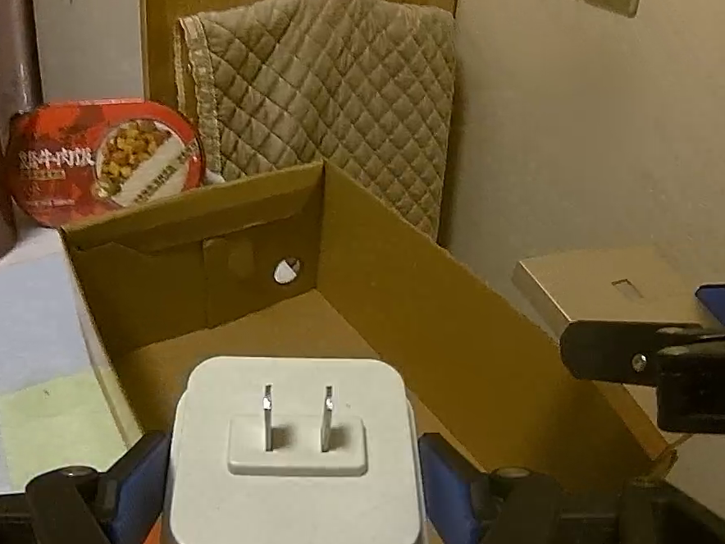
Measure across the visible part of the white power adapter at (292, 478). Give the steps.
Real span ≈ 5.4 cm
Edges: (168, 476), (421, 481)
Span in pixels = √((421 − 168)² + (481 − 476)²) = 253 px
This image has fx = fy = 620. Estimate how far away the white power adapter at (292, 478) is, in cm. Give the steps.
Distance from the camera = focal length × real span / span in pixels = 620 × 5.4 / 253 = 13.2 cm
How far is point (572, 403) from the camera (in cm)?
31.3
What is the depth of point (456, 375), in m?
0.406
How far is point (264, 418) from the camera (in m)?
0.135
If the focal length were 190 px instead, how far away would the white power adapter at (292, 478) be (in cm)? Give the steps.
Distance from the camera = focal length × real span / span in pixels = 190 × 5.4 / 253 = 4.1 cm
